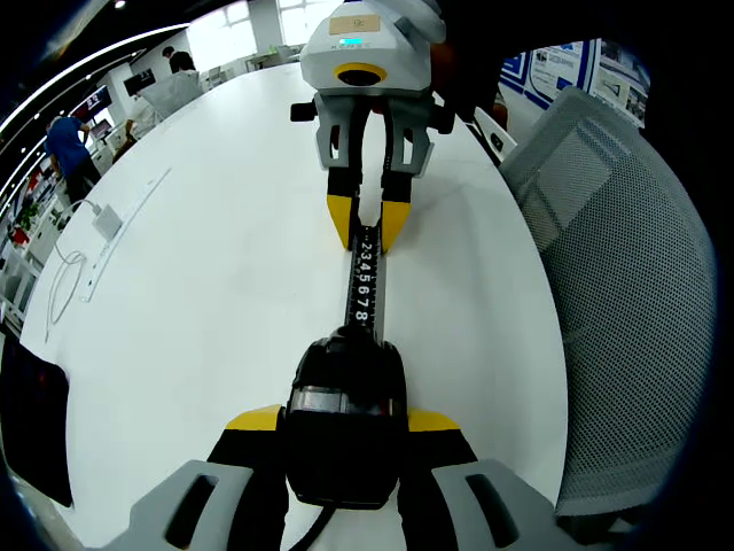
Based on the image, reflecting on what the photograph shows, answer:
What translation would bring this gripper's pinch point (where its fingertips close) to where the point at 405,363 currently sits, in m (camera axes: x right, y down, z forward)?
(0.033, -0.008, 0.046)

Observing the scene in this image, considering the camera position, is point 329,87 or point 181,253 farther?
point 181,253

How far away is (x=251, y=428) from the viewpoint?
8.1 cm

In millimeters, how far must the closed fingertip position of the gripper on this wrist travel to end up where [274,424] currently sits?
46

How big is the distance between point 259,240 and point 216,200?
0.376 feet

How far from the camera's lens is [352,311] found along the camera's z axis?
0.566 ft

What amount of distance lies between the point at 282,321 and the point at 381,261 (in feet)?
0.31

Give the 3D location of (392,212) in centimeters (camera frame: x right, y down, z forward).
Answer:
(3.0, -5.8, 17.6)

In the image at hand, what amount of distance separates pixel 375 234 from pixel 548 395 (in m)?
0.20

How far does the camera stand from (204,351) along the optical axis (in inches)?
6.62

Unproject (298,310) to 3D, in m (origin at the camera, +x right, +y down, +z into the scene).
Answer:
(-0.041, 0.015, 0.184)

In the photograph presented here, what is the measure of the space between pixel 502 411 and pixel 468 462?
111 millimetres

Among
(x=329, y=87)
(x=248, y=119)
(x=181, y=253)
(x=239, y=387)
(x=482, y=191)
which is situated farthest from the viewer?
(x=248, y=119)

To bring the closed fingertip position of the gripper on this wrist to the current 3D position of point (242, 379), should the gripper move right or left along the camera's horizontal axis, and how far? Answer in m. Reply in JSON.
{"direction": "left", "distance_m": 0.084}

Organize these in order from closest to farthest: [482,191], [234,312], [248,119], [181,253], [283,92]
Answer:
[234,312], [181,253], [482,191], [248,119], [283,92]

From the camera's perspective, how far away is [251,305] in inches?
7.37

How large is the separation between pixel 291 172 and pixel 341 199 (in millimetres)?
141

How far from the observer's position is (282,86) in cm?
58.7

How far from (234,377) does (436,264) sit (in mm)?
186

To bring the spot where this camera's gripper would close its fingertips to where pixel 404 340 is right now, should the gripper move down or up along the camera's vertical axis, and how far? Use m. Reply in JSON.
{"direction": "up", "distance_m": 0.023}

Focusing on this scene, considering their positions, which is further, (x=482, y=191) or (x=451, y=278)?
(x=482, y=191)

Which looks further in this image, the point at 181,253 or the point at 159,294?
the point at 181,253

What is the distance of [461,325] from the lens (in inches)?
6.79

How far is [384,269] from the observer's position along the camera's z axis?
19.9 cm

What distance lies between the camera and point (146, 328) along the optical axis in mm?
178

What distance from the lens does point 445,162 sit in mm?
282

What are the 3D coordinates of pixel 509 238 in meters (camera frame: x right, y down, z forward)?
(0.165, -0.055, 0.214)
